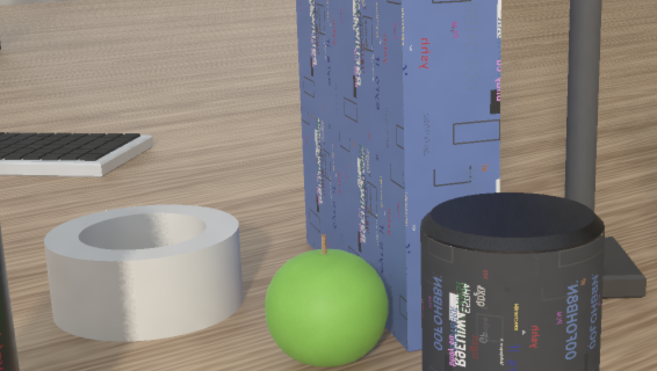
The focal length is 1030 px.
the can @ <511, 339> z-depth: 39 cm.
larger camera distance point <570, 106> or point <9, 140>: Point <9, 140>.
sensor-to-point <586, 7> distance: 60 cm.
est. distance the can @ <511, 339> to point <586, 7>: 28 cm.
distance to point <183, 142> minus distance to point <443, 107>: 59 cm.
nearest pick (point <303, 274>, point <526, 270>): Point <526, 270>.
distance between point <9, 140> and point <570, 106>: 65 cm.
